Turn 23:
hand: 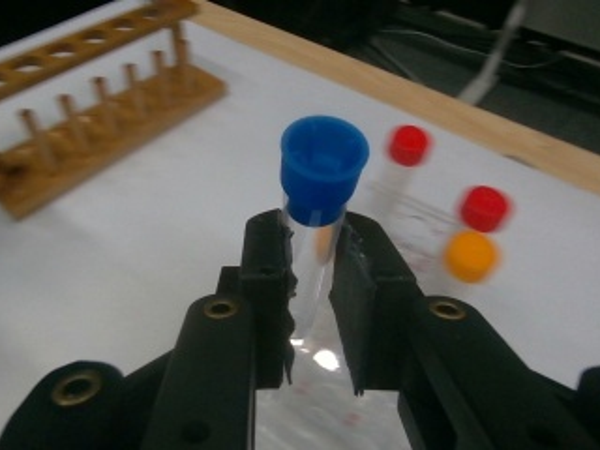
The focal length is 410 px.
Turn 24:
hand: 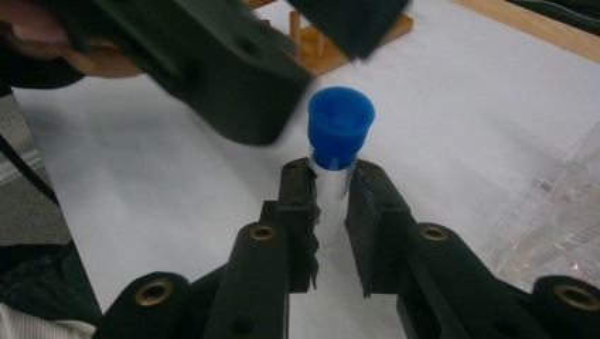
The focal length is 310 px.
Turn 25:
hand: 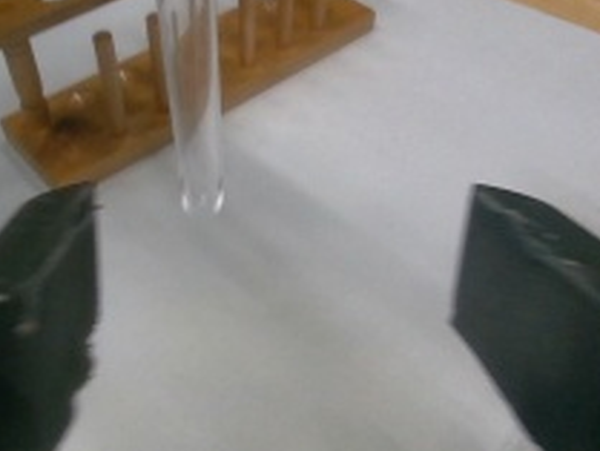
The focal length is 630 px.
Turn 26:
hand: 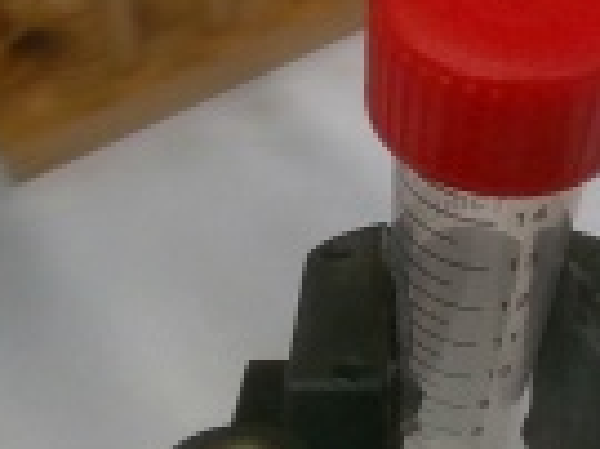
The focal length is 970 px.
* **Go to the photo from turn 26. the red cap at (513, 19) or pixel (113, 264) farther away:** pixel (113, 264)
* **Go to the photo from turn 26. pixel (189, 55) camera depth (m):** 0.297
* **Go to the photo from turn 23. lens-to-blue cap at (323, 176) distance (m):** 0.069
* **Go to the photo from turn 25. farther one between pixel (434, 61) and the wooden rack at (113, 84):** pixel (434, 61)
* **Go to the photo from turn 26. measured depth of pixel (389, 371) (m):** 0.077
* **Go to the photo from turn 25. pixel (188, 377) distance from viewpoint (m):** 0.252
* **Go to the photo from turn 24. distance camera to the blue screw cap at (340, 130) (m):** 0.069
